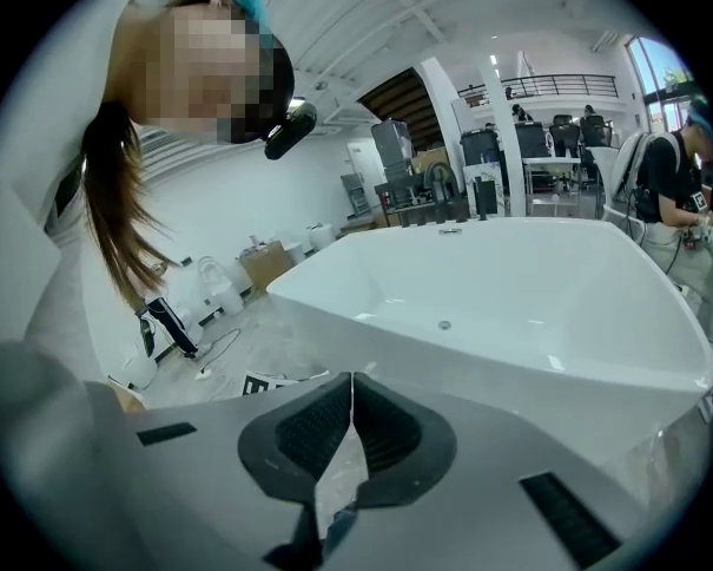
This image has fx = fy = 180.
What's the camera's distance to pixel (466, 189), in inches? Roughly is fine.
100

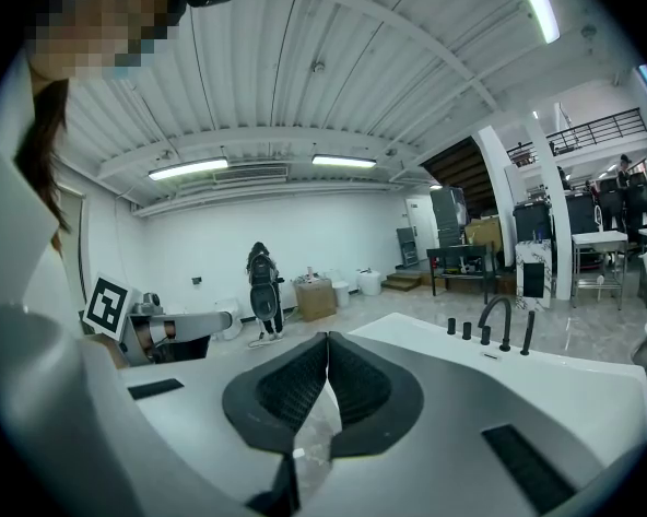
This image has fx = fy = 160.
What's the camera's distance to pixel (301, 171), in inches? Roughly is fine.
127

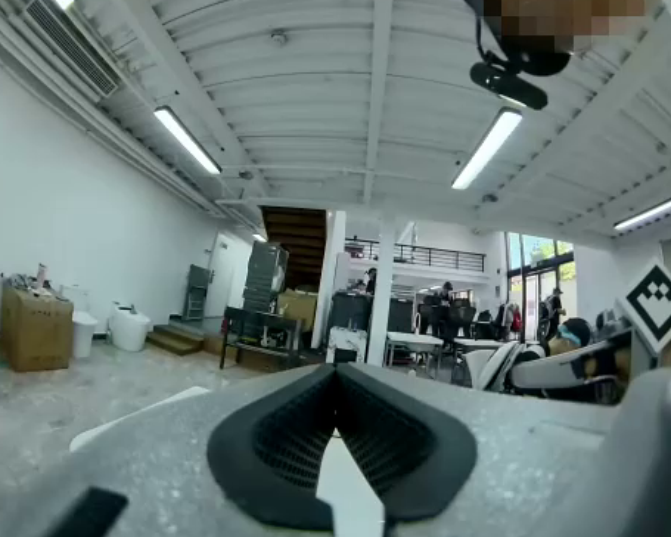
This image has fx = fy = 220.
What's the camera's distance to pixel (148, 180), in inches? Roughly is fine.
106

